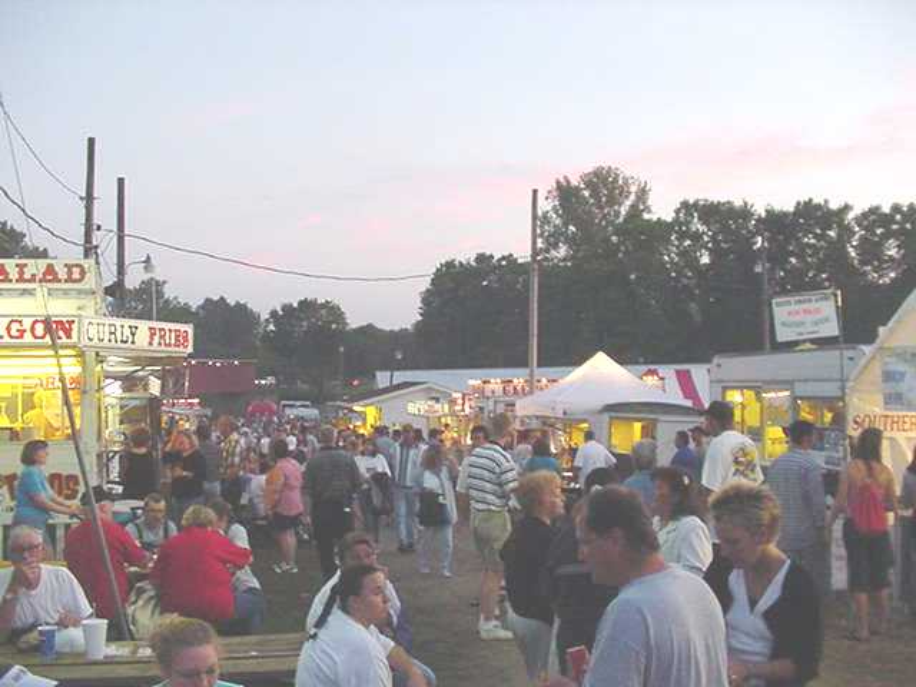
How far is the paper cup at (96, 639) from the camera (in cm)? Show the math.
Edges: (94, 618), (94, 659)
Actual span ≈ 20.8 cm
Span in pixels = 659 - 618 = 41 px
Focal length ≈ 1080 px
Distance from the camera = focal length * actual span / span in pixels = 1080 * 20.8 / 41 = 547.9 cm
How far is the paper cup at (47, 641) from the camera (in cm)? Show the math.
Edges: (47, 625), (47, 656)
Actual span ≈ 16.0 cm
Span in pixels = 656 - 625 = 31 px
Distance from the camera = focal length * actual span / span in pixels = 1080 * 16.0 / 31 = 557.4 cm
